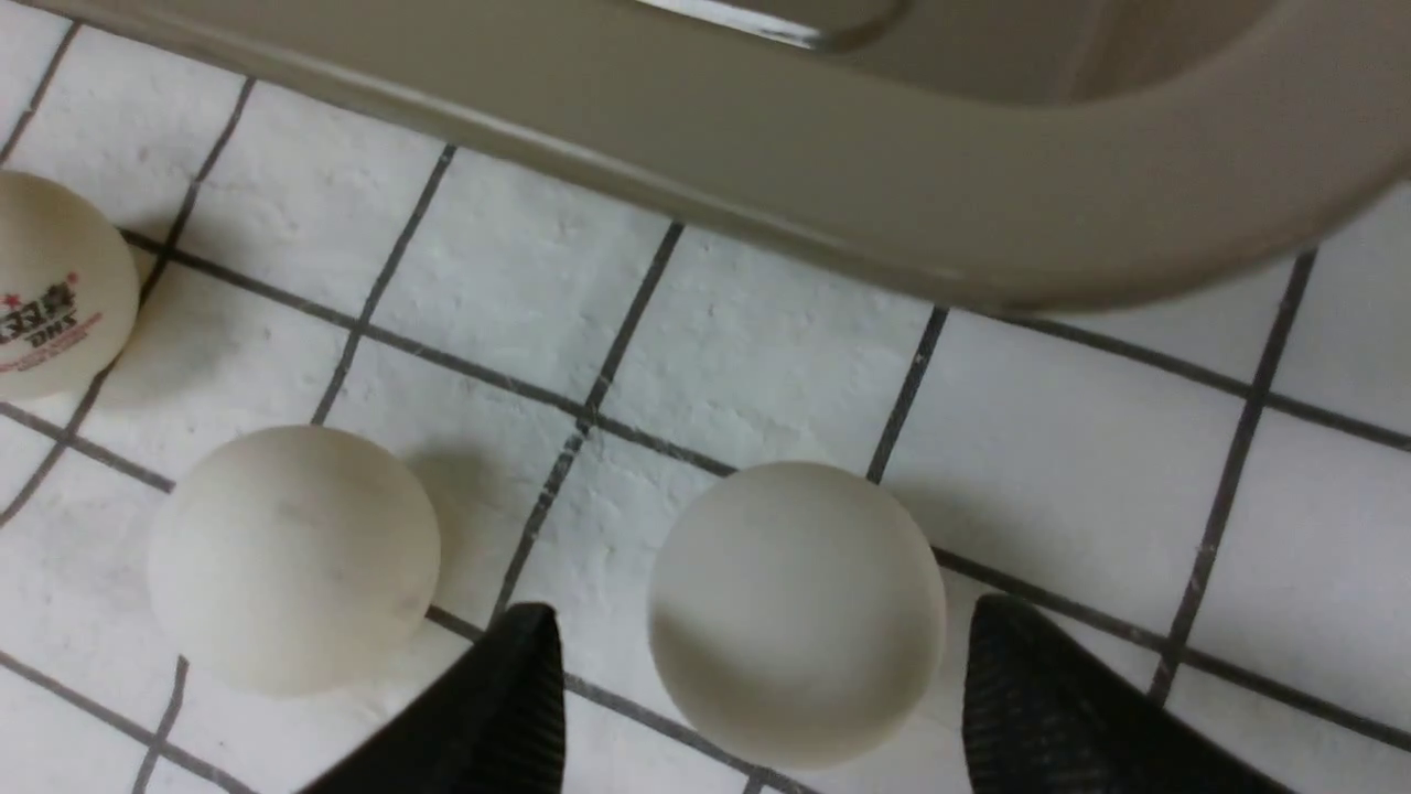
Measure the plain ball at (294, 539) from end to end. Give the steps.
Physical span: about 3.9 cm
Opposite edges: (294, 427), (294, 695)
Apparent span = 695 - 427 = 268 px
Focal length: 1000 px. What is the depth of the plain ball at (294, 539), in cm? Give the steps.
Distance from the camera = focal length * physical span / apparent span = 1000 * 3.9 / 268 = 14.6 cm
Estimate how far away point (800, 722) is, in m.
0.122
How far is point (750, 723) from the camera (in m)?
0.124
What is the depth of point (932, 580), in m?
0.131
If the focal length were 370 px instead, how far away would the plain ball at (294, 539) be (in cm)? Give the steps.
Distance from the camera = focal length * physical span / apparent span = 370 * 3.9 / 268 = 5.4 cm
